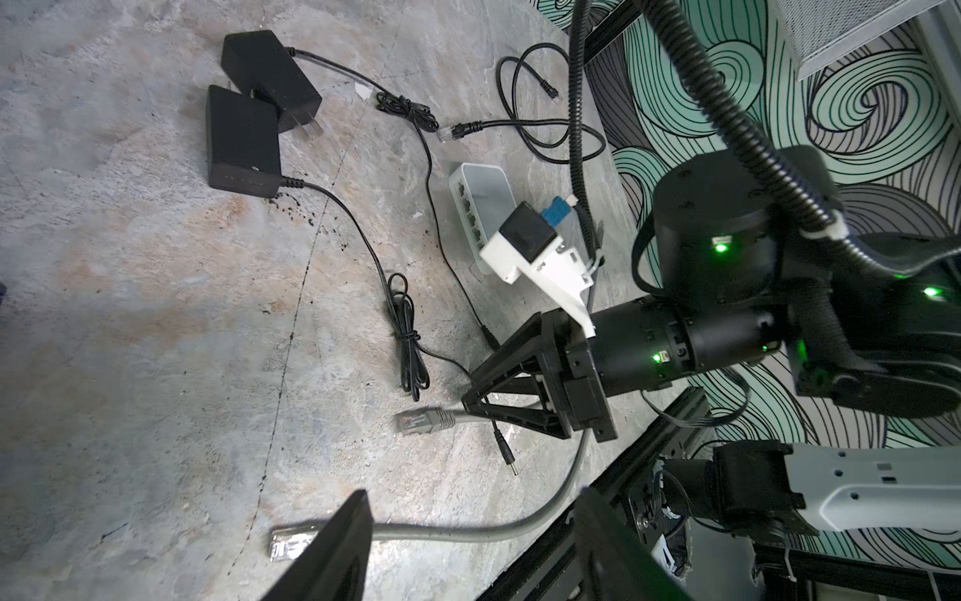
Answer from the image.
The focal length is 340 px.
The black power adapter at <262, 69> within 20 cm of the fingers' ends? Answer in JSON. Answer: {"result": false}
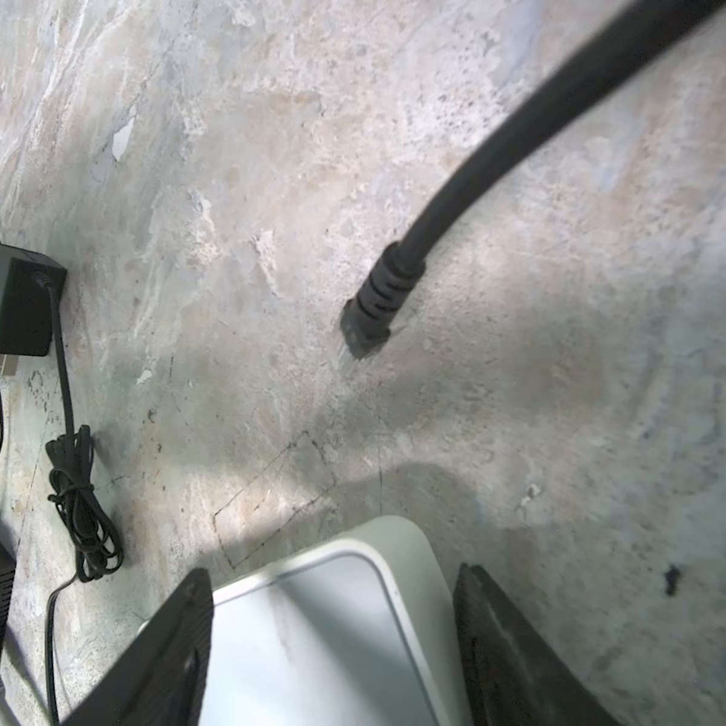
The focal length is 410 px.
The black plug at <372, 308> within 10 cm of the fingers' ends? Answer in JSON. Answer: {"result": true}
